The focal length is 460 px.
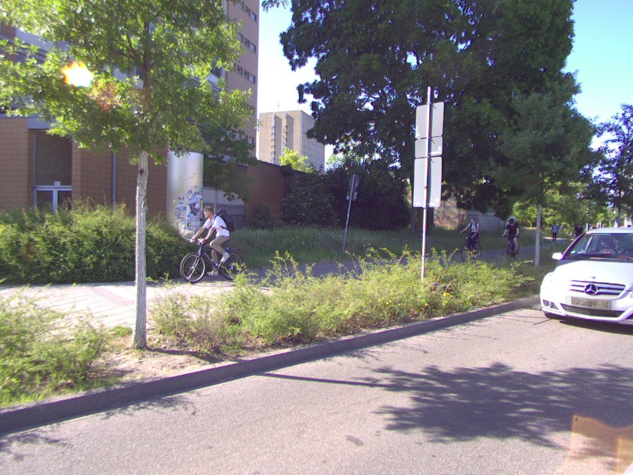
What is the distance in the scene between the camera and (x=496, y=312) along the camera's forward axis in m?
8.71

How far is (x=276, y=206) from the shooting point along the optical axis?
31.1m

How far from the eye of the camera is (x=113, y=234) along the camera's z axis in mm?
10060

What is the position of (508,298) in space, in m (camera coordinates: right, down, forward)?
(3.88, 1.18, 9.58)

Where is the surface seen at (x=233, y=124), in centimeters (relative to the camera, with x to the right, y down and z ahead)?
(-99, -128, 534)

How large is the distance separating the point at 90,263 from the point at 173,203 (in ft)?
9.27

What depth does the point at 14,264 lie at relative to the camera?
8936 millimetres

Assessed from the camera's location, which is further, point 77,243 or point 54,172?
point 54,172

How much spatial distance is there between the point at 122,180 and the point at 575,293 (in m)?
16.5

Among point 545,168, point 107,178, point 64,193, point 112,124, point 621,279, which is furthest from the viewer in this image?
point 64,193

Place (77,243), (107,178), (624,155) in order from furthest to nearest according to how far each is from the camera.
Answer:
(624,155), (107,178), (77,243)

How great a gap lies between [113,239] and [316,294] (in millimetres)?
5452

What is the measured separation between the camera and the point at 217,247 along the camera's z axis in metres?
10.4

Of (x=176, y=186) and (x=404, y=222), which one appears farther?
(x=404, y=222)

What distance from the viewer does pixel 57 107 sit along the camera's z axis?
14.4 feet

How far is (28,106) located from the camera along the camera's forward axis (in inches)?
178

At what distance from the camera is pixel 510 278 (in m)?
9.85

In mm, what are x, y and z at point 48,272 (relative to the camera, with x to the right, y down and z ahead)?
(-5482, 699, 9033)

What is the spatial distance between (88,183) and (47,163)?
2732 mm

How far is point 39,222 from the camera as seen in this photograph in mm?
10012

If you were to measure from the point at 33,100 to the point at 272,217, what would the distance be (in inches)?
934

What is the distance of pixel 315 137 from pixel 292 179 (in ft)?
10.9

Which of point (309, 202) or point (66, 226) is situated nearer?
point (66, 226)
